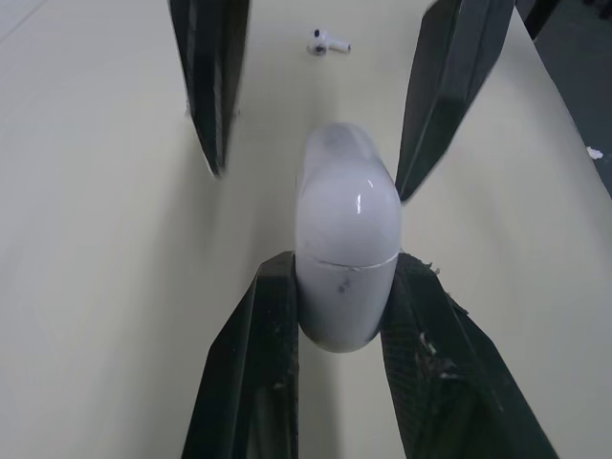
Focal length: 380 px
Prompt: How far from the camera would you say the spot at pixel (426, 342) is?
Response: 2.4 inches, roughly.

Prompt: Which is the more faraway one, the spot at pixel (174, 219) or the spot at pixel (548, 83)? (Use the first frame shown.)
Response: The spot at pixel (548, 83) is the farther one.

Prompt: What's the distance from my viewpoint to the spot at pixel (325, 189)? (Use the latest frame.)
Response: Its depth is about 2.6 inches.

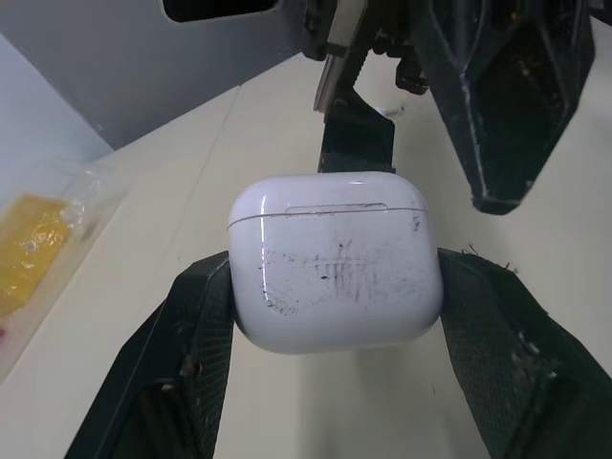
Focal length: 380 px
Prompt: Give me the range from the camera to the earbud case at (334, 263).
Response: Close to 3.3 inches.

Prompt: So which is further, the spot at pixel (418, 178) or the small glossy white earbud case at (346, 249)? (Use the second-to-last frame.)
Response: I think the spot at pixel (418, 178).

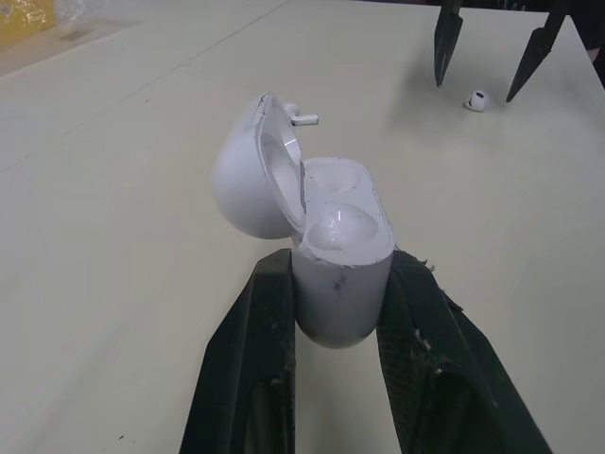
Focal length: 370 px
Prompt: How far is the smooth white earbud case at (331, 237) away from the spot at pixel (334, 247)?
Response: Estimated: 0.1 inches.

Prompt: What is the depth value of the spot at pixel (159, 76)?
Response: The spot at pixel (159, 76) sits about 14.0 inches away.

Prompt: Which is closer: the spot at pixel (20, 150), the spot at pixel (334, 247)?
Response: That would be the spot at pixel (334, 247).

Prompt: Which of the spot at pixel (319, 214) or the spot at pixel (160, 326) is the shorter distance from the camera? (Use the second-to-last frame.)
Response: The spot at pixel (160, 326) is the nearer one.

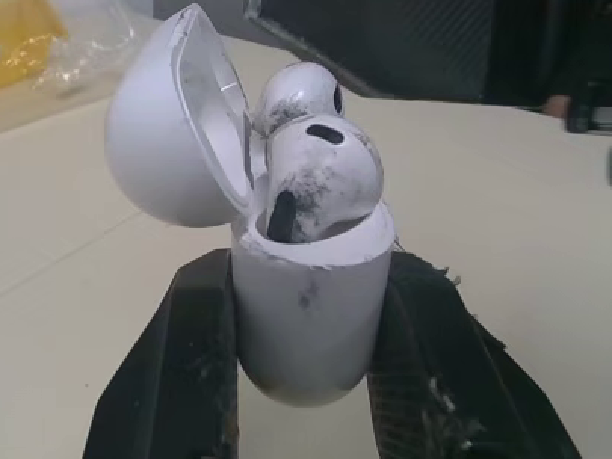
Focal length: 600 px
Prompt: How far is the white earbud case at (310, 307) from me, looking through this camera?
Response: About 2.7 inches.

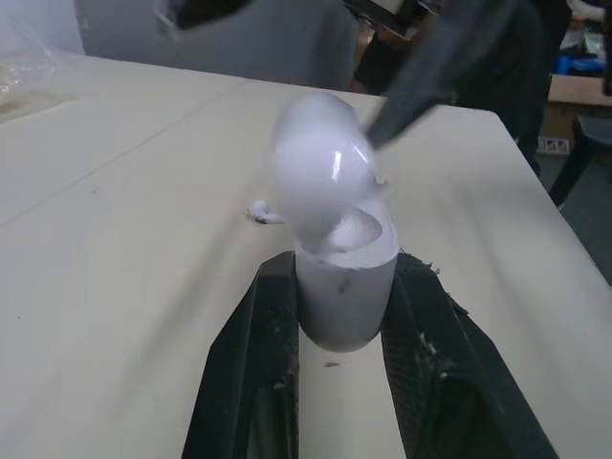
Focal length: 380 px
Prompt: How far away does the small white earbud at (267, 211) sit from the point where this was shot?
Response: Close to 10.9 inches.

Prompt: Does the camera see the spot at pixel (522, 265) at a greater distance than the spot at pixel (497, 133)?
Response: nope

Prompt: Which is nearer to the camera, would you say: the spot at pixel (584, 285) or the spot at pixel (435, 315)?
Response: It's the spot at pixel (435, 315).

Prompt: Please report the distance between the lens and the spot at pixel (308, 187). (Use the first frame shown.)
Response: 2.7 inches from the camera.

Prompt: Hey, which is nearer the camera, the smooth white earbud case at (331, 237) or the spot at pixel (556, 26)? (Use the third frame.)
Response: The closer one is the smooth white earbud case at (331, 237).

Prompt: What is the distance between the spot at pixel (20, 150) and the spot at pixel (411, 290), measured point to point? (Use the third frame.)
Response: That's roughly 11.8 inches.

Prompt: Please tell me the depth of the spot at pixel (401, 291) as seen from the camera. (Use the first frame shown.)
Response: 2.8 inches, roughly.

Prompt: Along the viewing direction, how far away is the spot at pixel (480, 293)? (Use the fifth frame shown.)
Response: It's roughly 8.9 inches from the lens.

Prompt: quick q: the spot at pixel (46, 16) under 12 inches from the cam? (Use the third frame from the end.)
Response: nope

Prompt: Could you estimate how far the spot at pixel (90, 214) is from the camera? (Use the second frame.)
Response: That's 19.8 inches.

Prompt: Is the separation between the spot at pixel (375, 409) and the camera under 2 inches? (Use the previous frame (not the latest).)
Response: nope

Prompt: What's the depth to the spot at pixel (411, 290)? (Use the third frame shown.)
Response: The camera is 2.7 inches from the spot at pixel (411, 290).

